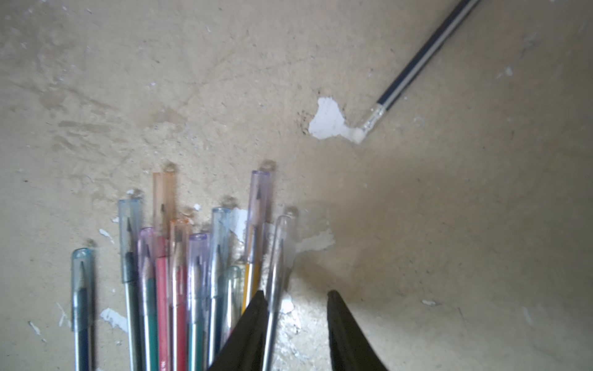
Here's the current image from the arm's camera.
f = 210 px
(1) On which side, left or right, of the fingers is the small translucent tube seen at [260, 176]?
Solution: Left.
(2) Determine the axial distance between the fingertips and the small translucent tube seen at [260, 176].
Solution: 3.8cm.
